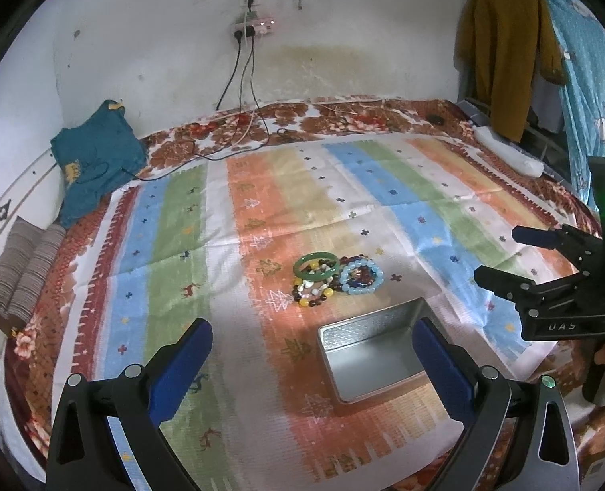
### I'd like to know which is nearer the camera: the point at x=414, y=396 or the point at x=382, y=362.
The point at x=414, y=396 is in front.

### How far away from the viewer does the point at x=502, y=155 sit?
The depth is 760mm.

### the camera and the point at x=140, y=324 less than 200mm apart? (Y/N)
N.

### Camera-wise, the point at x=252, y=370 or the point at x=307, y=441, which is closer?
The point at x=307, y=441 is closest.

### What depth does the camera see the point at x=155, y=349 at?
That's 286mm.

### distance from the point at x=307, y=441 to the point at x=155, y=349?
They're about 243mm apart.

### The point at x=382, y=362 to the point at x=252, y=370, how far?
They're about 163mm apart.

